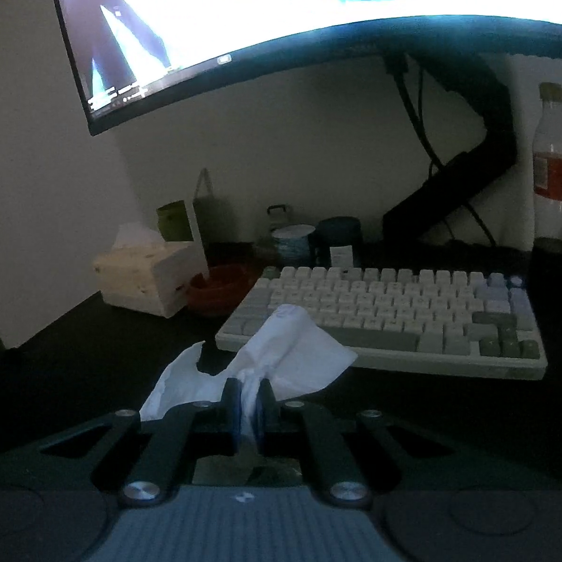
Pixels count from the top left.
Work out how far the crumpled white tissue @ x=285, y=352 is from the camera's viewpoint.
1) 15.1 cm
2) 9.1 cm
1
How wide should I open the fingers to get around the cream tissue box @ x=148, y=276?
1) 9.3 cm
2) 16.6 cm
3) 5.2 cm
1
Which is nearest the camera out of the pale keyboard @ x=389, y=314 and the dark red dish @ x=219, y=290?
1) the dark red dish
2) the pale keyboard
2
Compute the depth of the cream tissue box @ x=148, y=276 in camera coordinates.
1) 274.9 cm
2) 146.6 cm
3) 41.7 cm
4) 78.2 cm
3
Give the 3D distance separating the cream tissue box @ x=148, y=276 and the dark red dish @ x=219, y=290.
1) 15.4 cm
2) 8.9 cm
2
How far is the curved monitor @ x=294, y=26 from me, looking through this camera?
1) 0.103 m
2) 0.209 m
2
